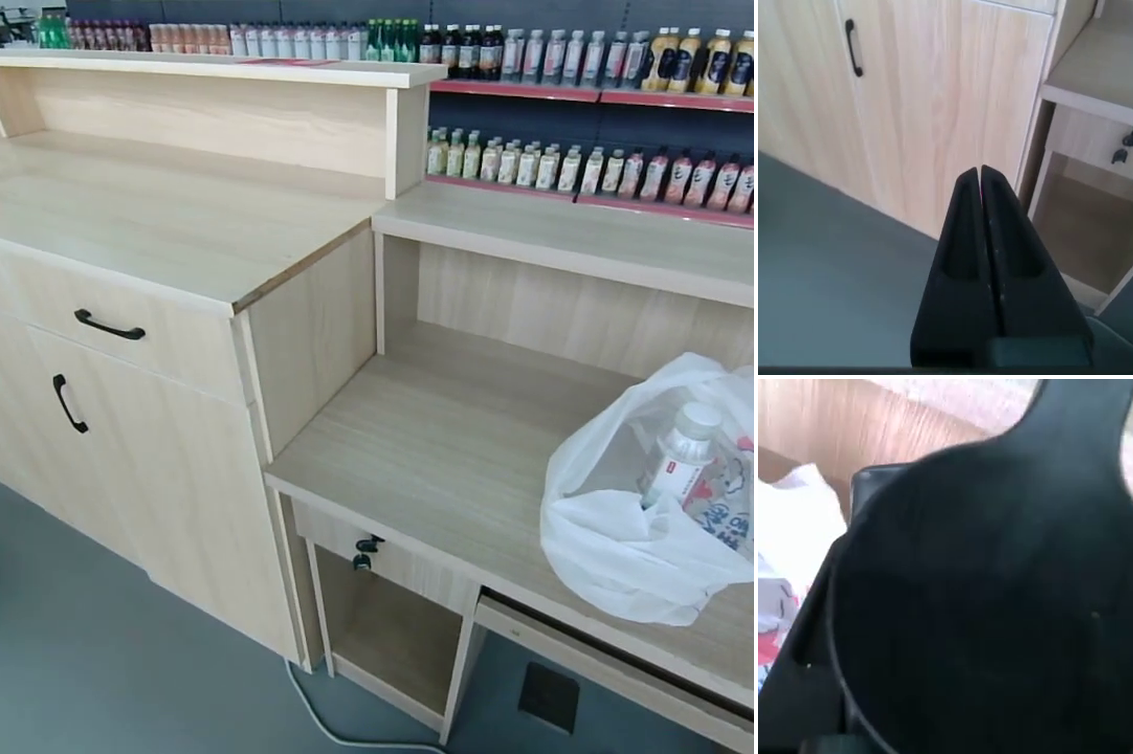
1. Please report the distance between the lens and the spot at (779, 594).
approximately 34.2 centimeters
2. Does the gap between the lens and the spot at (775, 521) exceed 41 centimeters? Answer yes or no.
no
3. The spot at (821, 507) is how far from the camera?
approximately 32.9 centimeters
